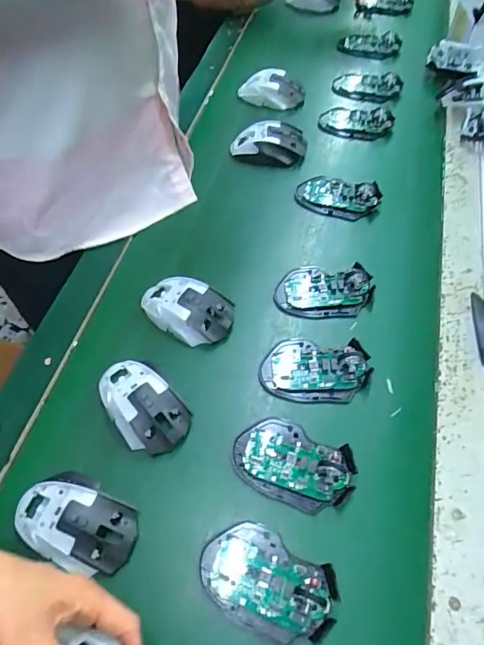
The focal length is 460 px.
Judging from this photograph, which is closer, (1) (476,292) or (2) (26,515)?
(2) (26,515)

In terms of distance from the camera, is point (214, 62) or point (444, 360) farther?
point (214, 62)

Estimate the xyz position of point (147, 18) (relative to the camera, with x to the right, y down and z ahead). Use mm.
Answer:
(-94, -302, 453)

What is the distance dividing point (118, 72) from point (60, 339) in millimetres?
305

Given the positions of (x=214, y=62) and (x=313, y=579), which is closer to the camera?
(x=313, y=579)

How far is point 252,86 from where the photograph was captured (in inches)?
30.95

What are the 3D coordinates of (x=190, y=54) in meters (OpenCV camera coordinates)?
(-0.092, -0.480, 0.820)

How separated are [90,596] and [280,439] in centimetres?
22.1

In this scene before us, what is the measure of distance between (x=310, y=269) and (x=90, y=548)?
0.38 metres

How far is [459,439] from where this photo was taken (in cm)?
46.3

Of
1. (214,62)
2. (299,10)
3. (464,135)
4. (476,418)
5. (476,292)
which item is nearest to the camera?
(476,418)

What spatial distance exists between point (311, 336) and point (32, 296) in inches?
16.51

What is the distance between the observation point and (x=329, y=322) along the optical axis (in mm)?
543

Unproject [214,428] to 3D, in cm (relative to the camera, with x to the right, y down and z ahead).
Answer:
(-2.9, 11.2, 49.2)

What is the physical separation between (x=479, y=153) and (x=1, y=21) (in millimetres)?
657

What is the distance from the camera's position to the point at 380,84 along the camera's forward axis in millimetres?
784

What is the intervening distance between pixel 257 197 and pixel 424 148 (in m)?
0.28

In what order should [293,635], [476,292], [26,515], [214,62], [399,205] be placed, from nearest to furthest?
[293,635]
[26,515]
[476,292]
[399,205]
[214,62]

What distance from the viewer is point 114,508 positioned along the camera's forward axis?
0.41 m

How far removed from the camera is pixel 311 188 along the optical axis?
26.02 inches

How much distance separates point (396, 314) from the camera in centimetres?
54.6

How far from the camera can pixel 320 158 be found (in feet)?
2.30

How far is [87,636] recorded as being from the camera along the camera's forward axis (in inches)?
11.75
